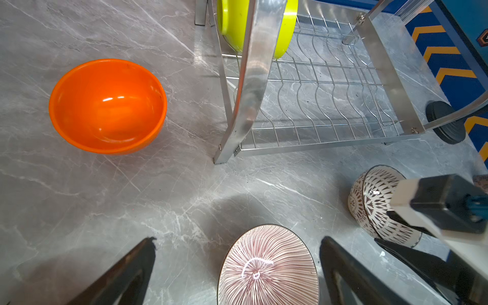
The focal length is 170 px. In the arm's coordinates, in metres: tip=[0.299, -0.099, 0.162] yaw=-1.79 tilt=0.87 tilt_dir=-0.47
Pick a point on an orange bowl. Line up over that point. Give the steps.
Orange bowl: at (107, 101)
Where the gripper would land: (208, 230)
Error right in the picture ≈ -0.138 m
Error up in the picture ≈ 0.145 m
Picture right, in the arm's axes = (cos(yaw), sin(yaw)) = (cos(-1.79), sin(-1.79)) = (-0.217, -0.976)
Picture up, in the arm's axes = (-sin(yaw), cos(yaw)) = (0.976, -0.217)
Move = error right · picture right + error up · picture up = -0.138 · (-0.217, -0.976) + 0.145 · (0.976, -0.217) = (0.171, 0.103) m
Goal = tip + move = (0.299, -0.099) + (0.171, 0.103) = (0.470, 0.004) m
Length of the move = √(0.171² + 0.103²) = 0.200 m
Lined up before moving (within 0.02 m)? 0.200 ≥ 0.02, so no
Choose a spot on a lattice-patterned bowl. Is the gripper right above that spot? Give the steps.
Lattice-patterned bowl: at (373, 187)
Where the gripper would land: (208, 230)
Error right in the picture ≈ 0.278 m
Error up in the picture ≈ 0.058 m
Picture right, in the arm's axes = (cos(yaw), sin(yaw)) = (cos(-1.79), sin(-1.79)) = (-0.217, -0.976)
Picture up, in the arm's axes = (-sin(yaw), cos(yaw)) = (0.976, -0.217)
Move = error right · picture right + error up · picture up = 0.278 · (-0.217, -0.976) + 0.058 · (0.976, -0.217) = (-0.004, -0.284) m
Goal = tip + move = (0.299, -0.099) + (-0.004, -0.284) = (0.295, -0.383) m
Length of the move = √((-0.004)² + (-0.284)²) = 0.284 m
Lined up (within 0.02 m)? 0.284 ≥ 0.02, so no
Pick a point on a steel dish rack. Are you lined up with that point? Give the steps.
Steel dish rack: at (326, 96)
Where the gripper would land: (208, 230)
Error right in the picture ≈ 0.236 m
Error up in the picture ≈ 0.240 m
Picture right, in the arm's axes = (cos(yaw), sin(yaw)) = (cos(-1.79), sin(-1.79)) = (-0.217, -0.976)
Picture up, in the arm's axes = (-sin(yaw), cos(yaw)) = (0.976, -0.217)
Move = error right · picture right + error up · picture up = 0.236 · (-0.217, -0.976) + 0.240 · (0.976, -0.217) = (0.183, -0.282) m
Goal = tip + move = (0.299, -0.099) + (0.183, -0.282) = (0.482, -0.381) m
Length of the move = √(0.183² + (-0.282)²) = 0.336 m
Lined up (within 0.02 m)? 0.336 ≥ 0.02, so no
